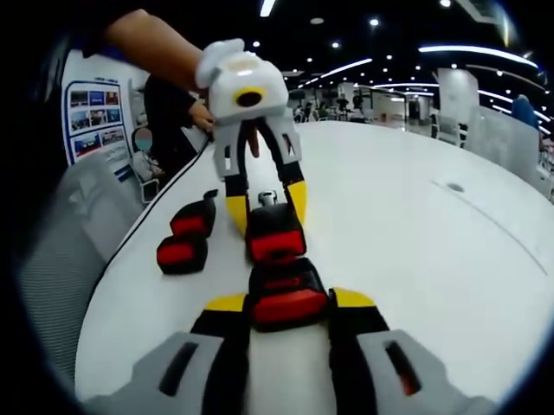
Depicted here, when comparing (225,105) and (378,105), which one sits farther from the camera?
(378,105)

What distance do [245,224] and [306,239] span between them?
0.213ft

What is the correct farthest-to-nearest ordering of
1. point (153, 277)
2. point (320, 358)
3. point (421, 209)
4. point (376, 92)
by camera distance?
1. point (376, 92)
2. point (421, 209)
3. point (153, 277)
4. point (320, 358)

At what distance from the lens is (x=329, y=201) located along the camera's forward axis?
0.800 ft

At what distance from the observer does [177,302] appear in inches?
5.06

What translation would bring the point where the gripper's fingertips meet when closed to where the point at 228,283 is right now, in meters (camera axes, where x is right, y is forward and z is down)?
(-0.052, 0.021, 0.001)

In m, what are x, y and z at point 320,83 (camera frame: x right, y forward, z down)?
(1.241, 4.882, -4.264)

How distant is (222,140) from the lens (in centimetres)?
17.2

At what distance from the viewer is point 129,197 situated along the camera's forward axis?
307 millimetres

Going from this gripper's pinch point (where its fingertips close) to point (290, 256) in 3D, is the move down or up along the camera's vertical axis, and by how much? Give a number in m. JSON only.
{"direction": "up", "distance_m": 0.024}

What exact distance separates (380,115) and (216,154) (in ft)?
20.213

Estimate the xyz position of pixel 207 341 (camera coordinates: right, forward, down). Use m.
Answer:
(-0.029, 0.053, 0.051)

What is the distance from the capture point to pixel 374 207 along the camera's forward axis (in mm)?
216

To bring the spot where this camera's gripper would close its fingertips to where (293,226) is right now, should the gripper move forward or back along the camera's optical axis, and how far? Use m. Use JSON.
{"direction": "forward", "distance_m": 0.028}

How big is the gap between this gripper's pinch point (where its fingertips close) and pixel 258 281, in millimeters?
28

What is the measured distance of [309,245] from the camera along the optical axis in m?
0.176

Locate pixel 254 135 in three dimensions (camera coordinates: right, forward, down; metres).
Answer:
(-0.037, 0.213, -0.096)

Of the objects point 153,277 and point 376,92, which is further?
point 376,92

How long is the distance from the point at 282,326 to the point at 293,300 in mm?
24

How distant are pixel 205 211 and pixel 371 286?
7.69 inches

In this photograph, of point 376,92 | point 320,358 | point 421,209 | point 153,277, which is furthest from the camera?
point 376,92

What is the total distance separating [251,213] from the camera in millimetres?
191

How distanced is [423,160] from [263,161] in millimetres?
444

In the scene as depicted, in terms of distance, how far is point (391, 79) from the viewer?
391.6cm

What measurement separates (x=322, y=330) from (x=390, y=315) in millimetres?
50

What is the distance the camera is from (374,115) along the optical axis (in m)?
4.644

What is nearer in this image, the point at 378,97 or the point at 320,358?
the point at 320,358
